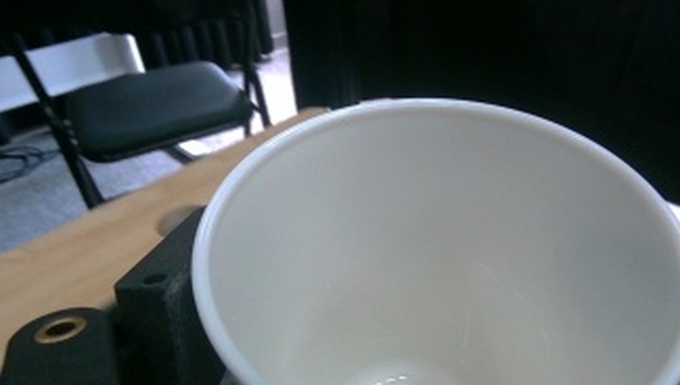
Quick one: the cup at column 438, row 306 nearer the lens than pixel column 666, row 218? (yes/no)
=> No
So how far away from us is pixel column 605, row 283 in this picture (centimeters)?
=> I'd say 8.2 centimeters.
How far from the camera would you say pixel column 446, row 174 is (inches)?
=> Approximately 4.1 inches.
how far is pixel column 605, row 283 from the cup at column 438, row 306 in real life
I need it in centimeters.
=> Approximately 5.3 centimeters.
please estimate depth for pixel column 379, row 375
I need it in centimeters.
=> 13.8 centimeters, roughly.
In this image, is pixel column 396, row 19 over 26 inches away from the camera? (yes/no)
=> Yes
